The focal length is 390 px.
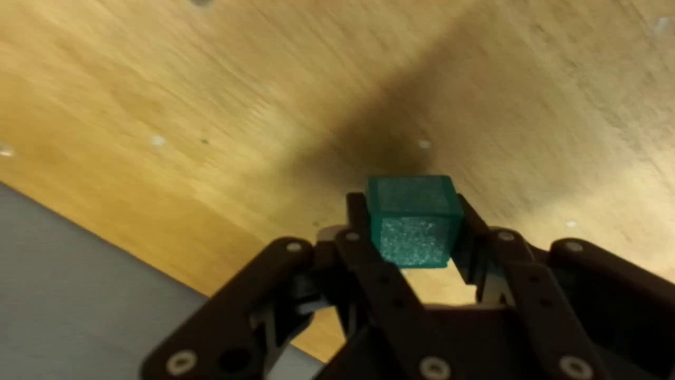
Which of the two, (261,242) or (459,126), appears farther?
(261,242)

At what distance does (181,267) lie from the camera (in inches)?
9.12

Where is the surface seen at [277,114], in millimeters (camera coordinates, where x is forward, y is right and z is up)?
(167, -27, 33)

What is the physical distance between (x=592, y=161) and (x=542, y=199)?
0.03 meters

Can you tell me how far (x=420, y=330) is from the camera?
0.250 ft

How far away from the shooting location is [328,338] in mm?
257

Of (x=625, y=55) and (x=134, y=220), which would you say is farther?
(x=134, y=220)

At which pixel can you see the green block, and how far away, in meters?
(414, 240), 0.148 meters

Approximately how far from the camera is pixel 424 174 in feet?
0.58

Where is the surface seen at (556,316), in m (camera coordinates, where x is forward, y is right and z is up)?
(0.082, 0.046, -0.027)

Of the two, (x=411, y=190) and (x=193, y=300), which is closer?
(x=411, y=190)

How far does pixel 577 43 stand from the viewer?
138mm

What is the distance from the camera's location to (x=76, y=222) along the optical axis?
221mm

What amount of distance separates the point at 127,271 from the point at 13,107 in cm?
10.8

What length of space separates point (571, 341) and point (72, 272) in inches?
10.28

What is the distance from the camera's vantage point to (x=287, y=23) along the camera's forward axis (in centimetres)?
14.5

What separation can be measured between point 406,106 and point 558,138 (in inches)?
2.51

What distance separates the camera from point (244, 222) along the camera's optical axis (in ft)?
0.67
